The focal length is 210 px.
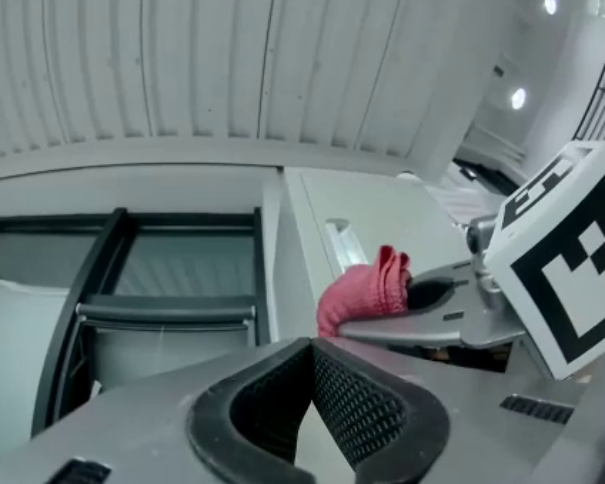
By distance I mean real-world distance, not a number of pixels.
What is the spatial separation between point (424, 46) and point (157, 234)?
2.21m

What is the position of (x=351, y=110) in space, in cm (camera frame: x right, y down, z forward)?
(33.4, -89.0, 130.5)

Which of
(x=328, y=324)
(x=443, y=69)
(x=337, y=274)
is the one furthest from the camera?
(x=443, y=69)

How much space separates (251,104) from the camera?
1190mm

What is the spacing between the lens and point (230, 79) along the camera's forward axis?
1.05 m

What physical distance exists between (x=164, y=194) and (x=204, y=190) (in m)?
0.27

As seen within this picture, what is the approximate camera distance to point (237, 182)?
4.108 ft

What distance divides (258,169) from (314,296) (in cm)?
115.6

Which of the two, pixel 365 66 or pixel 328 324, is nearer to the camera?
pixel 328 324

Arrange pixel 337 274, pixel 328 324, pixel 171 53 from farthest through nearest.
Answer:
pixel 171 53
pixel 337 274
pixel 328 324

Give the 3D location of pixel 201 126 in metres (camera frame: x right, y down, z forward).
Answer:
(-0.659, -0.750, 1.231)

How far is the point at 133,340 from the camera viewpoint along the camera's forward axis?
31.87 inches

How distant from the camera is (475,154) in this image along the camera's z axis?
3.83m

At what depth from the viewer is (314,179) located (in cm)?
41.7

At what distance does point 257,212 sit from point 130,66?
122.0 cm

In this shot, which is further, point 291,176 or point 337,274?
point 291,176

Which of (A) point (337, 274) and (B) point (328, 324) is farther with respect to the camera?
(A) point (337, 274)

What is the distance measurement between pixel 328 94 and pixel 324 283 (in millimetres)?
1389

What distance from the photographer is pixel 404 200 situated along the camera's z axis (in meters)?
0.42

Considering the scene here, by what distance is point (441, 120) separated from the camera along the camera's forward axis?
1.23m

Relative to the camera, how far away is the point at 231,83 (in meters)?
1.07

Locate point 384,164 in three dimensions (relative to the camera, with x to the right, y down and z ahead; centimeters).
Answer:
(61.1, -57.2, 149.5)

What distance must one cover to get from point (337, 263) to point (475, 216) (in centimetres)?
42.7
